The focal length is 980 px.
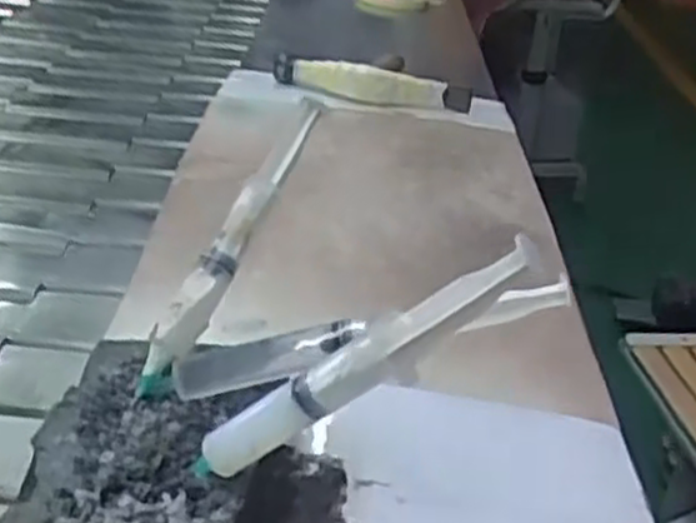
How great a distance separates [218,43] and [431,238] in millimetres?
681

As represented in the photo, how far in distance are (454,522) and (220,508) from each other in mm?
103

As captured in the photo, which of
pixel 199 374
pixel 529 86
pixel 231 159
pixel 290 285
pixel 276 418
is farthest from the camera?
pixel 529 86

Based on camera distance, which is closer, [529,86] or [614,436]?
[614,436]

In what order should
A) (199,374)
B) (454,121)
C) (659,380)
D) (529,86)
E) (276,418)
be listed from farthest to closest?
1. (529,86)
2. (659,380)
3. (454,121)
4. (199,374)
5. (276,418)

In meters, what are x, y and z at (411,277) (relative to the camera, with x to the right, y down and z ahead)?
(0.036, 0.009, 0.548)

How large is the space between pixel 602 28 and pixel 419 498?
2.329 meters

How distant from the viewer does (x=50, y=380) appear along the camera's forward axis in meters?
0.520

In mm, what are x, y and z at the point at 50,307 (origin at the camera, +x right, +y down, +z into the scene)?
(-182, 28, 606)

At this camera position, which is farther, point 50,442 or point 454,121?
point 454,121

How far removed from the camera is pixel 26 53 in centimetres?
108.0

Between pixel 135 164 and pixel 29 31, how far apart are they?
0.443 m

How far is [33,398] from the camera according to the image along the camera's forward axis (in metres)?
0.513

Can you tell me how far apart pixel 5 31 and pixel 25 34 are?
2.2 centimetres

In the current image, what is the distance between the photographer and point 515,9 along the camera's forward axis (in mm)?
2228

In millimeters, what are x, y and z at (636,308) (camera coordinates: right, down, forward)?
(575, 93, 1946)

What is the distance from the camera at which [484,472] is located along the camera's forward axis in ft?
1.363

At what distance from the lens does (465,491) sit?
0.403 meters

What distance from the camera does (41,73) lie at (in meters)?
1.025

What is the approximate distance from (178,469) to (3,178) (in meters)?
0.490

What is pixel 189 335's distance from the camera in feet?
1.286

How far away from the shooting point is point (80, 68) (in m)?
1.054

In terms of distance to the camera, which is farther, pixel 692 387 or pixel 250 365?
pixel 692 387
